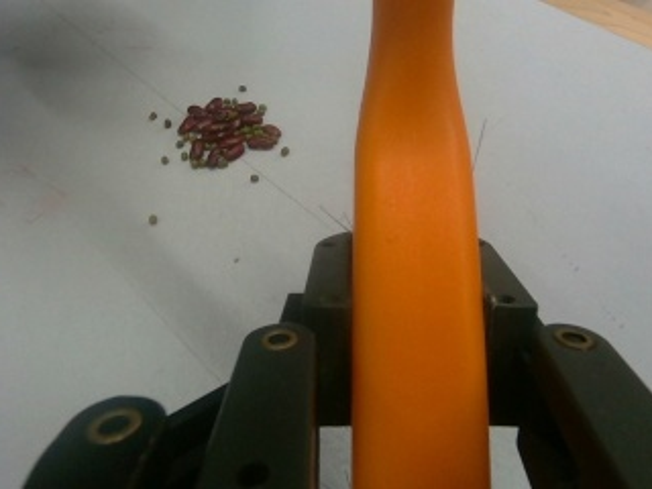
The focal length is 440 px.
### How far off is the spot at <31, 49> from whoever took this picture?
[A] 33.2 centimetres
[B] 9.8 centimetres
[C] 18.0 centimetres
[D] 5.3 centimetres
A

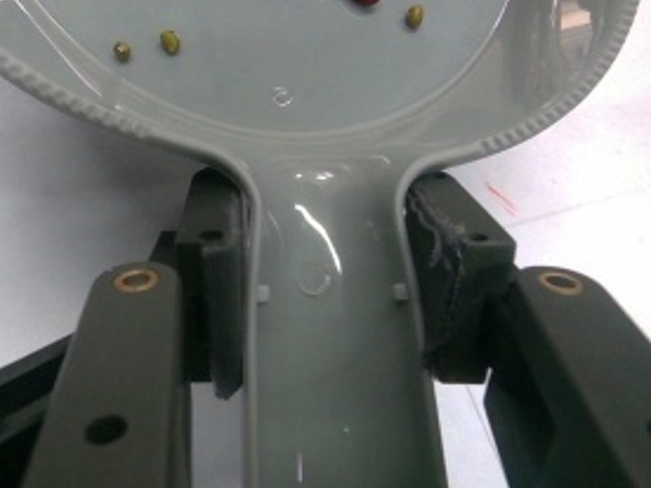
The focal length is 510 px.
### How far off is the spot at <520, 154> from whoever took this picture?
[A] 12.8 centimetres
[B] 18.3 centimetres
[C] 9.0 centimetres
B

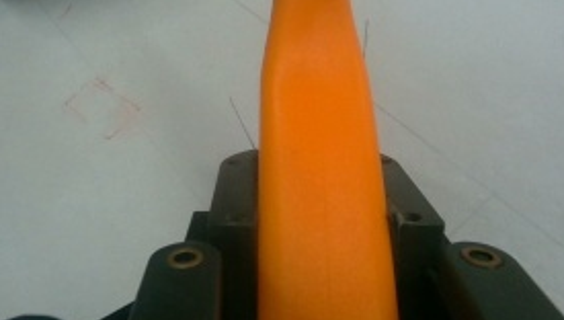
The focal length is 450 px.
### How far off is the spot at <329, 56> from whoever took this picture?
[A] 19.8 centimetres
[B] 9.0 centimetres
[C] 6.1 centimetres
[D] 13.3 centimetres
B

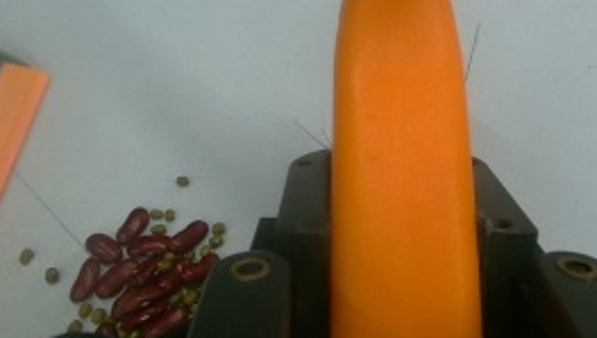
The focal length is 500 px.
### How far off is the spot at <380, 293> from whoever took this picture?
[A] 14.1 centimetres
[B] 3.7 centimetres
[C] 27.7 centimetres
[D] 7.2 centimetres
D

